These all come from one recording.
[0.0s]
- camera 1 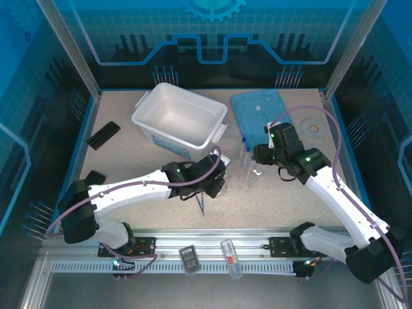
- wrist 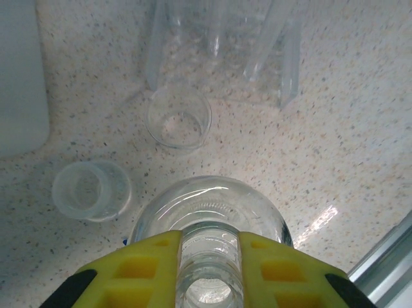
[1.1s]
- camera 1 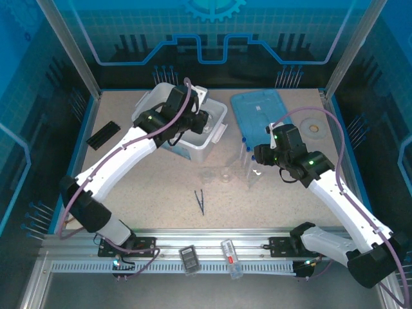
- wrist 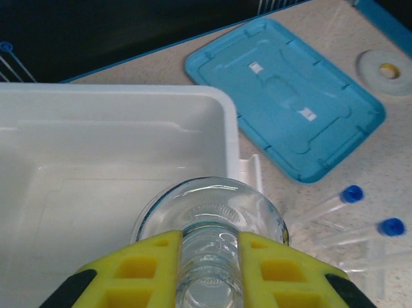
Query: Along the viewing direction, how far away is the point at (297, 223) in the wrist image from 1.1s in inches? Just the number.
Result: 14.8
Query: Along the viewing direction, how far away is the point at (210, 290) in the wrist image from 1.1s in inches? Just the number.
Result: 3.6
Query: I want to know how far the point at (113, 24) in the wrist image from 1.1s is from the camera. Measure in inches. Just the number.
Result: 17.8
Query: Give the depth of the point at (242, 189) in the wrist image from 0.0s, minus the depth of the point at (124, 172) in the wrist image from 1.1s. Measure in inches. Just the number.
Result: -11.2
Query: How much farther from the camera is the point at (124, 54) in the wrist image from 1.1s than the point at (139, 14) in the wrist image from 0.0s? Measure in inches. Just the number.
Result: 10.2
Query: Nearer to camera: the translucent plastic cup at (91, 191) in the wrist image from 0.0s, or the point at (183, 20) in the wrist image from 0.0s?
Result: translucent plastic cup at (91, 191) in the wrist image from 0.0s
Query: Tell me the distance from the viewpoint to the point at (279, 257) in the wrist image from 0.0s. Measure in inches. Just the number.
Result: 2.7
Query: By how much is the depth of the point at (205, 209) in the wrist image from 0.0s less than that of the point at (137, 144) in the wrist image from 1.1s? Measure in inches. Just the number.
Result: 9.5
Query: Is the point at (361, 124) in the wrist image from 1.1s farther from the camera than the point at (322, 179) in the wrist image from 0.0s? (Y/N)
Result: Y.
